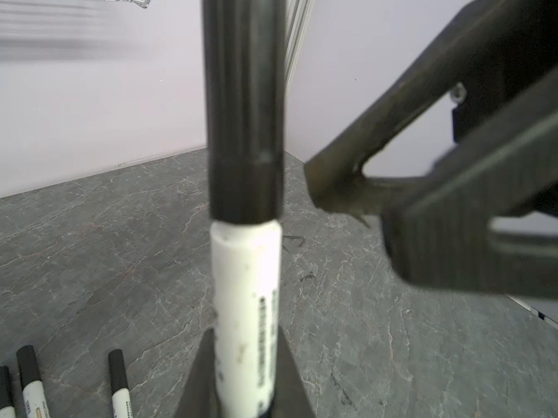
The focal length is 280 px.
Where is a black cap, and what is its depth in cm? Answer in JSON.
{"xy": [241, 2], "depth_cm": 3.8}
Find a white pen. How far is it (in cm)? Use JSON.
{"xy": [38, 416], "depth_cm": 21.7}
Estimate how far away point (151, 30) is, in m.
0.469
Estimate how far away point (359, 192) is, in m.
0.081
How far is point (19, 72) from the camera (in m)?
0.374
